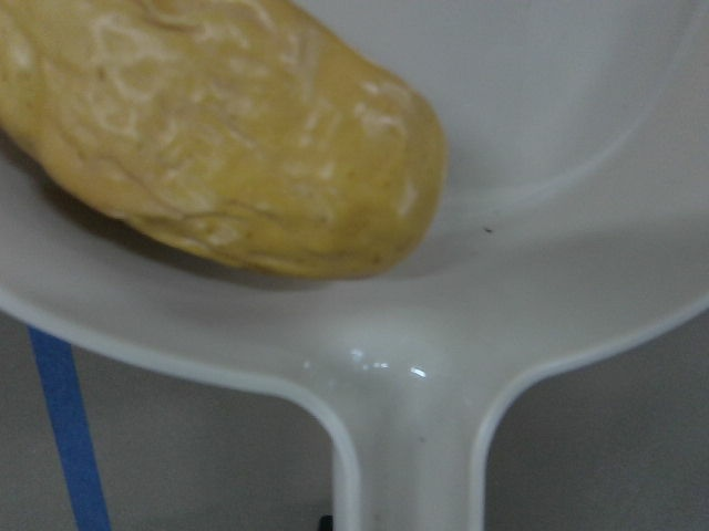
> distance from the point at (x=602, y=311) to the point at (x=546, y=486)? I need it in centimetres.
11.6 centimeters
> What's the distance between the point at (x=4, y=86) and the point at (x=574, y=503)? I need it in centimetres.
23.0 centimeters
> the depth at the point at (x=602, y=311)? I need it in centimetres.
11.7 centimeters
> Need to know if the point at (x=297, y=441) is further from the camera than the point at (x=4, y=86).
Yes
> Compute the norm of the vector from the point at (x=42, y=399) to the point at (x=297, y=441). I need it in centimetres.
7.9 centimeters
> The point at (x=574, y=503) or the point at (x=42, y=399), farther from camera?
The point at (x=574, y=503)
> How far is the point at (x=546, y=486) from where the picture was taken? I need it in centimetres.
20.2 centimeters
> Can you tell how far the point at (x=433, y=177) is from the camera? I need it in centimetres.
10.5 centimeters
